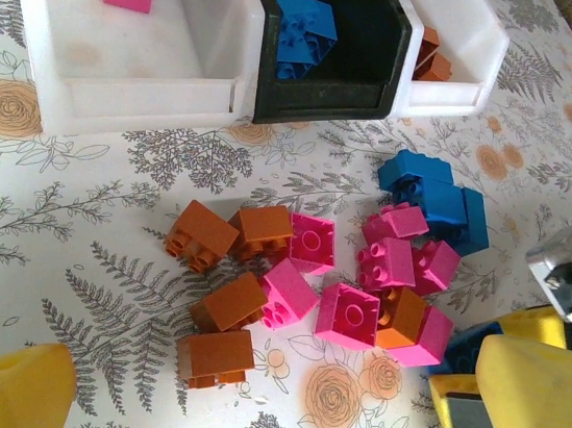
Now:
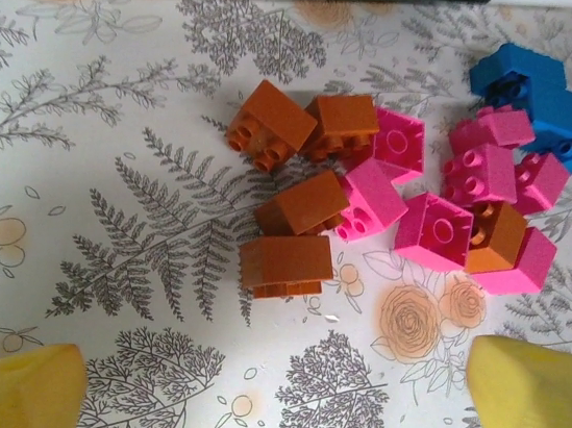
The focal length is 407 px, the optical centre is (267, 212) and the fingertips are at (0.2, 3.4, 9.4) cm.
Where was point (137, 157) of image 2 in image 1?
[85, 268]
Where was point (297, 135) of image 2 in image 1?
[221, 245]
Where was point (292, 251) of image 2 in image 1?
[218, 346]
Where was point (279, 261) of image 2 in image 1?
[207, 356]
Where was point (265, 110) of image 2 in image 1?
[194, 226]
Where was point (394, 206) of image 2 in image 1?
[307, 298]
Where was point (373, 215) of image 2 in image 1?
[289, 308]
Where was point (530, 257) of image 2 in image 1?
[429, 333]
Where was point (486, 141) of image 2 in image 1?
[387, 234]
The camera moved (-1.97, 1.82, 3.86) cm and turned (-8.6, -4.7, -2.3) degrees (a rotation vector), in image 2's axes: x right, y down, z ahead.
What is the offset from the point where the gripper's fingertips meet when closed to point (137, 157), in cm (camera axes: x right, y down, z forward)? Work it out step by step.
In image 1: (85, 268)
Lens distortion: small
With the camera's turn undone = (85, 268) rotated by (8.6, 4.7, 2.3) degrees = (124, 199)
Disparity in y = 199 - 157 = 42 px
Pixels from centre = 199 - 212 = -13 px
Depth = (focal length × move down - pixels from centre × move ahead) / disparity = (407 × 1.82 - (-13) × 3.86) / 42 = (740.74 - (-50.18)) / 42 = 790.92 / 42 = 18.8 cm
Right of the camera = (x - centre x) × depth / focal length = (137 - 267) × 18.8 / 407 = -6.0 cm
Down from the camera = (y - centre y) × depth / focal length = (157 - 212) × 18.8 / 407 = -2.5 cm
Offset = (right, down, depth) - fingertips = (-6.0, -2.5, 18.8) - (0.2, 3.4, 9.4) = (-6.2, -5.9, 9.4) cm
Between the fingers? no
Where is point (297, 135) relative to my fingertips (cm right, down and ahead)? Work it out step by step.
In image 1: (221, 245)
Lens distortion: small
With the camera's turn undone = (221, 245) rotated by (8.6, 4.7, 2.3) degrees = (255, 183)
Disparity in y = 183 - 135 = 48 px
Pixels from centre = 183 - 212 = -29 px
Depth = (focal length × move down - pixels from centre × move ahead) / disparity = (407 × 1.82 - (-29) × 3.86) / 48 = (740.74 - (-111.94)) / 48 = 852.68 / 48 = 17.8 cm
Right of the camera = (x - centre x) × depth / focal length = (297 - 267) × 17.8 / 407 = 1.3 cm
Down from the camera = (y - centre y) × depth / focal length = (135 - 212) × 17.8 / 407 = -3.4 cm
Offset = (right, down, depth) - fingertips = (1.3, -3.4, 17.8) - (0.2, 3.4, 9.4) = (1.1, -6.8, 8.4) cm
Between the fingers? no
